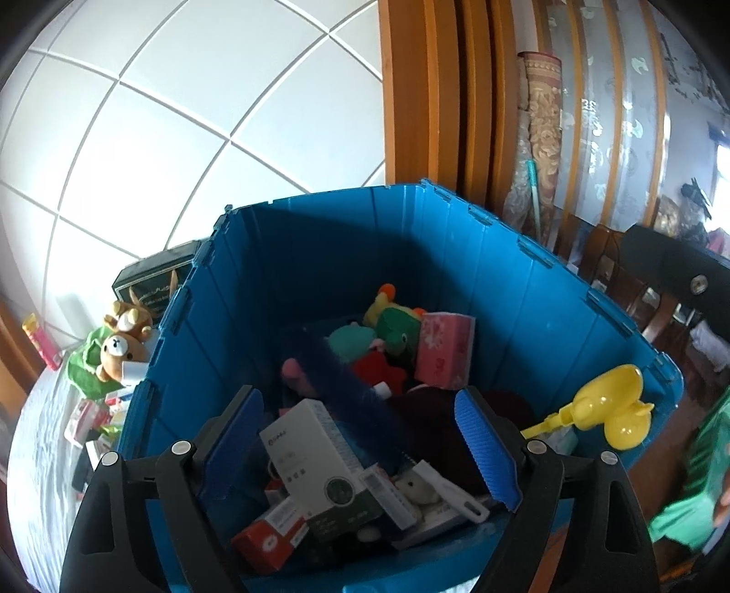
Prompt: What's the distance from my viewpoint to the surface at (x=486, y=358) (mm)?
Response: 386

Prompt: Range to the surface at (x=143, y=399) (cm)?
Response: 13.4

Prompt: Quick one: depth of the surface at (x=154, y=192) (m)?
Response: 0.561

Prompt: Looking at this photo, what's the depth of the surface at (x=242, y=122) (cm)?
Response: 56.9

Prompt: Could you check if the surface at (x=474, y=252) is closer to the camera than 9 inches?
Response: No

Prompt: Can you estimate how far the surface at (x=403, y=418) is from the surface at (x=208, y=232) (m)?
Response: 0.715

